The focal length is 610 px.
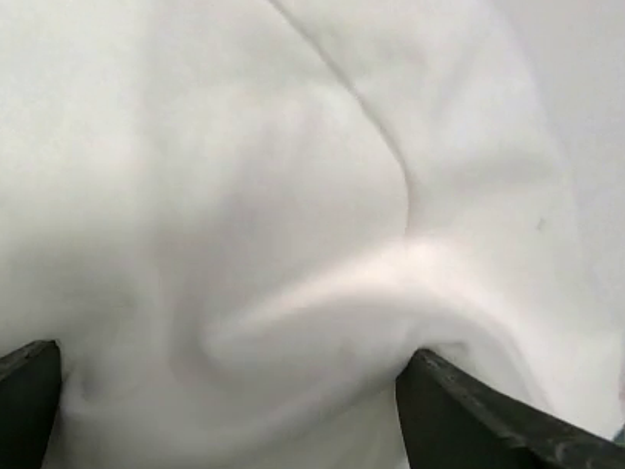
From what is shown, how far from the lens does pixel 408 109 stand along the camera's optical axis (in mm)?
163

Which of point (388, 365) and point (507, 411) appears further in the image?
point (388, 365)

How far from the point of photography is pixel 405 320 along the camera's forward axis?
0.15 m

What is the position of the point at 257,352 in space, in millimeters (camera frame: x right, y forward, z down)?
(-13, 144, 29)

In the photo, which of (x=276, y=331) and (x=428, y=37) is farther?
(x=428, y=37)

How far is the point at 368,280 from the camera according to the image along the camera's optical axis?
153 millimetres

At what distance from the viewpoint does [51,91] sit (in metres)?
0.14

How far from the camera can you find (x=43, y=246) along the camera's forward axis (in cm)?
13.2

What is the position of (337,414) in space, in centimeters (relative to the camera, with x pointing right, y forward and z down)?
(0.6, 15.1, 4.6)

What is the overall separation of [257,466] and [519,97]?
0.416 feet

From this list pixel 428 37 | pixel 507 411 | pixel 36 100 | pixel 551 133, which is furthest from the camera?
pixel 551 133

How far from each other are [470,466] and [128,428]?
0.08 metres

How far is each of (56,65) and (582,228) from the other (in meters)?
0.17

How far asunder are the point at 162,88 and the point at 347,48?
4.9 cm

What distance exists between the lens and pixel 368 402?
155 millimetres

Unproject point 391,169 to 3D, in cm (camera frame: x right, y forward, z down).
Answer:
(2.0, 15.8, -1.6)

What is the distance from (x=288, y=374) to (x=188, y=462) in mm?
32

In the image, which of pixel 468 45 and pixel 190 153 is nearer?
pixel 190 153

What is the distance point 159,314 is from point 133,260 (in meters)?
0.01

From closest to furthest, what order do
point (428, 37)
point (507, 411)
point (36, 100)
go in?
point (507, 411), point (36, 100), point (428, 37)

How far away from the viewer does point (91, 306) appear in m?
0.14

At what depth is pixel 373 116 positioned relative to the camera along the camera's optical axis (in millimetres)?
160

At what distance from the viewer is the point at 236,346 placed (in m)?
0.14
